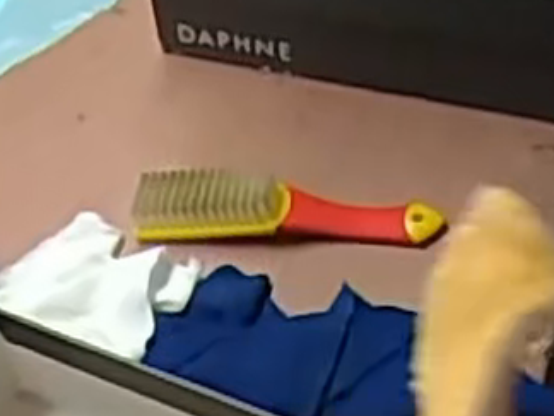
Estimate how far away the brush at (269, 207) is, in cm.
65.7
